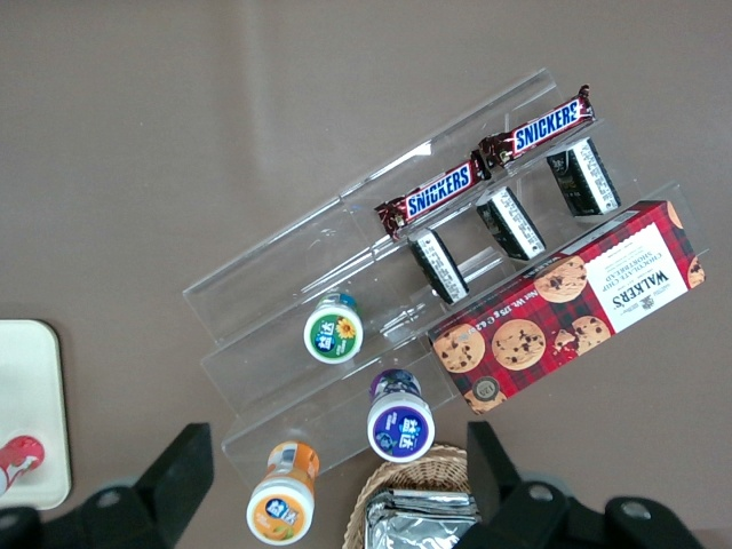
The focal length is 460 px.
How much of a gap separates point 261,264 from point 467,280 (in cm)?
26.2

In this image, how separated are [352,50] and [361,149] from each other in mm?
116

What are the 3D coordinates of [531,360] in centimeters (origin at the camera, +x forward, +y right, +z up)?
(41.8, 14.6, -8.3)

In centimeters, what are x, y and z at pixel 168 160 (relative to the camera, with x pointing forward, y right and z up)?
(56.1, -25.2, 13.6)

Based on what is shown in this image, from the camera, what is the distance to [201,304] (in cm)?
58.0

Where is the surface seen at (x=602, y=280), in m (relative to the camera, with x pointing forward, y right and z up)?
(0.404, 0.203, -0.009)

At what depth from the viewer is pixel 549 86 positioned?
0.551 m

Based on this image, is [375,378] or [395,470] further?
[395,470]

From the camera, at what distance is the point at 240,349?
579mm

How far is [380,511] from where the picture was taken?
0.555 m

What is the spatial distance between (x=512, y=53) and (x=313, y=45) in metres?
0.240

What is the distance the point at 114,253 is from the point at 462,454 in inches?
19.93

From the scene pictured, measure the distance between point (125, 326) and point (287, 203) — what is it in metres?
0.263

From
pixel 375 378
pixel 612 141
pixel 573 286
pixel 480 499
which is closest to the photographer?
pixel 480 499

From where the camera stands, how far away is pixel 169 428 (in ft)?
1.996

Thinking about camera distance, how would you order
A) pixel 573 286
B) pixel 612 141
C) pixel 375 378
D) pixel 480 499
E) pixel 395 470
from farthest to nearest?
1. pixel 395 470
2. pixel 612 141
3. pixel 375 378
4. pixel 573 286
5. pixel 480 499

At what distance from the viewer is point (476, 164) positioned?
46.1 cm

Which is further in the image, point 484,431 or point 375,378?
point 375,378

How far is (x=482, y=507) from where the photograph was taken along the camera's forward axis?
12.2 cm

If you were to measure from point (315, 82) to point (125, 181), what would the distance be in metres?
0.264

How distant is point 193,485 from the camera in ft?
0.422

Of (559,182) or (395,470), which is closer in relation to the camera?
(559,182)

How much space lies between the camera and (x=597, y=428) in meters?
0.613
